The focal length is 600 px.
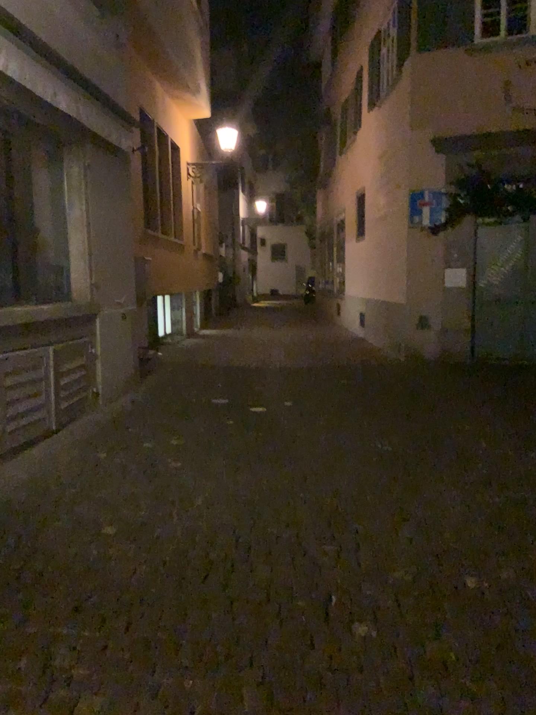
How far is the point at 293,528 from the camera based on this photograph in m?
3.39

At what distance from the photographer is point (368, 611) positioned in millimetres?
2592

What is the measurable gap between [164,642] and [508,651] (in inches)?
53.2

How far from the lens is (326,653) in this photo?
2305 millimetres

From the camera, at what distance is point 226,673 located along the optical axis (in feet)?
7.12

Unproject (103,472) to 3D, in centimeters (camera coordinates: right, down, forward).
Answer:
(-114, 85, 416)

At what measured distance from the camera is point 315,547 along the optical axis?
10.4 feet

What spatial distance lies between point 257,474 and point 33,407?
194 centimetres

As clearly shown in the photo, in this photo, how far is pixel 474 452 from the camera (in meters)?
4.82

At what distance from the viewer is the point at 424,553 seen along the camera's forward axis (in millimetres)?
3162

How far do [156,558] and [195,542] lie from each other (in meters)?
0.26

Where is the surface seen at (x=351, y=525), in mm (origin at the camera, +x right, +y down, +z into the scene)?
(491, 1015, 3459)

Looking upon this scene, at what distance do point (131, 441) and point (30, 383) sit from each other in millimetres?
930

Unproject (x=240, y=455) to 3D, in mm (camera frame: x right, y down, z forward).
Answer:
(-208, 819, 4637)

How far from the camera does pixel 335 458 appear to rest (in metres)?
4.64

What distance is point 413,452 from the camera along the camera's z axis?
4820 millimetres

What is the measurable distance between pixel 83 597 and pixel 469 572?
1842 mm

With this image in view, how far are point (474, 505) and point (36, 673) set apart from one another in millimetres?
2718
